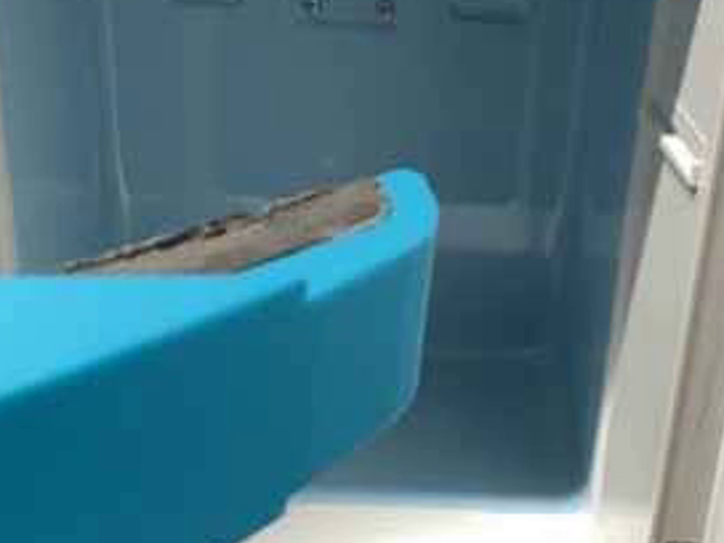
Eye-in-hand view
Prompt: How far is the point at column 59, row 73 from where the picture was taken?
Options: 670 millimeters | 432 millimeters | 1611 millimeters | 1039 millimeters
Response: 432 millimeters

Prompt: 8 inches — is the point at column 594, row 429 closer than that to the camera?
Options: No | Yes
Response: No

